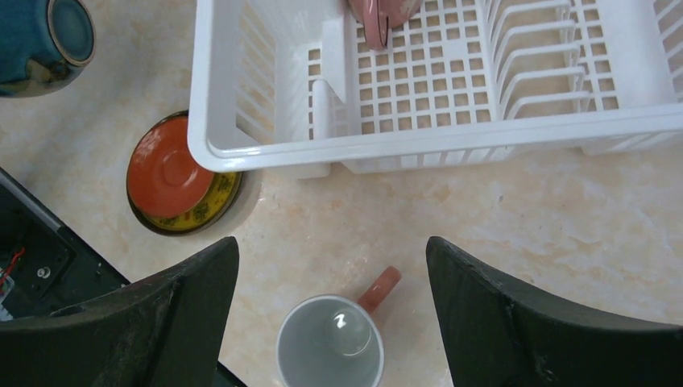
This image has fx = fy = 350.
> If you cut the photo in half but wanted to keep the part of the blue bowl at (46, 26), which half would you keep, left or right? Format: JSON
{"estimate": "left"}
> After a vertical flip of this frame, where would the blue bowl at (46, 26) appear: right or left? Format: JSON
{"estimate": "left"}
